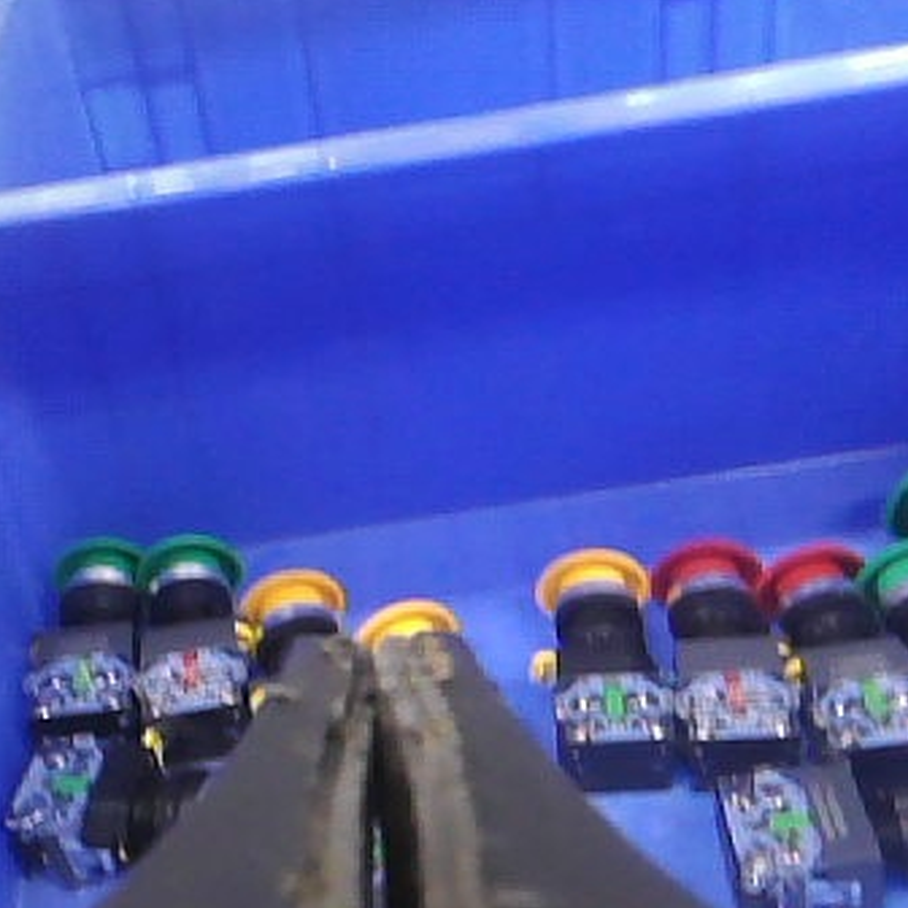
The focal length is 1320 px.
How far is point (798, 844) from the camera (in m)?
0.370
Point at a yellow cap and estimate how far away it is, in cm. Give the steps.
Pixel: (587, 563)
Endpoints: (540, 585), (644, 570)
Size in pixels = sqrt((644 - 540)^2 + (585 - 570)^2) = 105 px
Actual size: about 3.6 cm
Depth = focal length * actual size / size in pixels = 1320 * 3.6 / 105 = 45.3 cm
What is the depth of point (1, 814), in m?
0.404
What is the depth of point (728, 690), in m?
0.408
